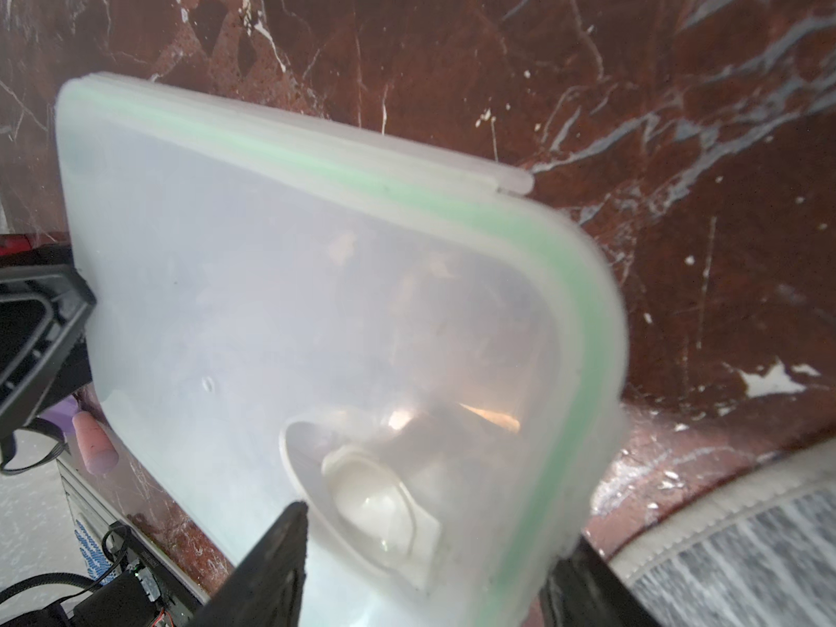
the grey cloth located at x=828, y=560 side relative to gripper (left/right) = Right.
